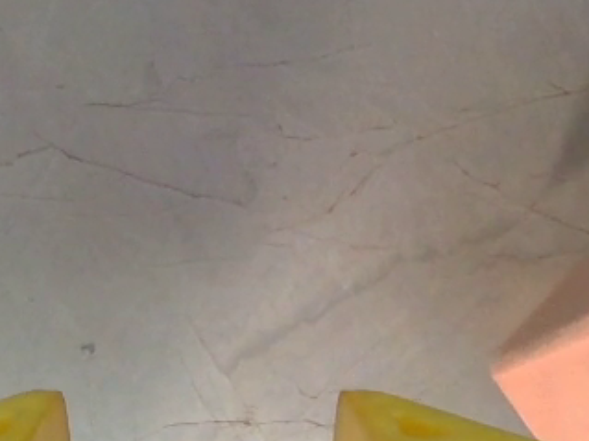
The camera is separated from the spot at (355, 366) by 9.4 inches.
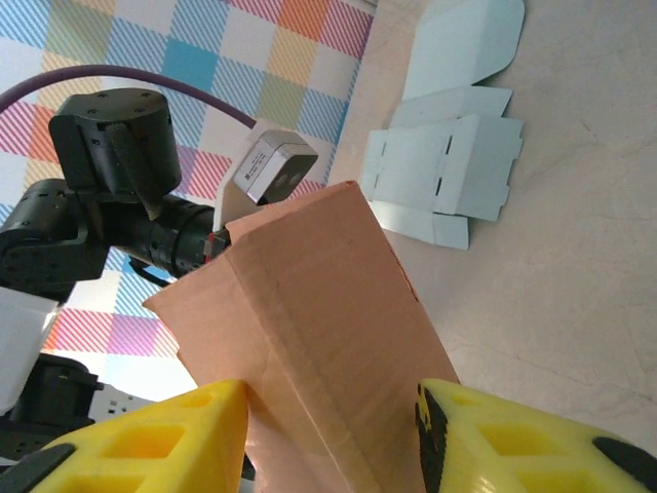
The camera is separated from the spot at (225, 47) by 28.8 inches.
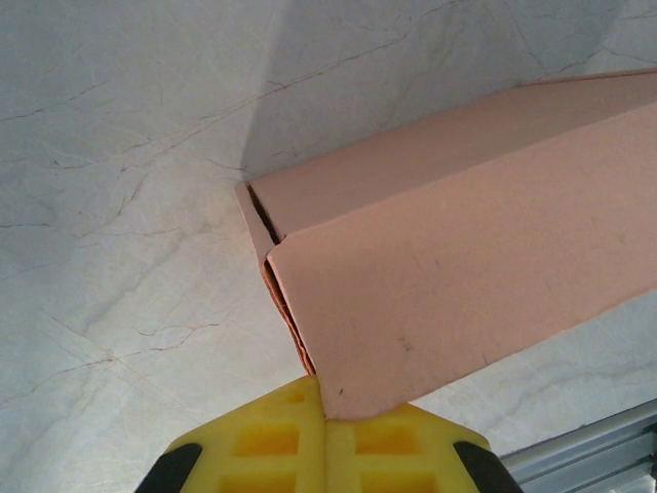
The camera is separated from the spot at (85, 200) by 6.6 inches.
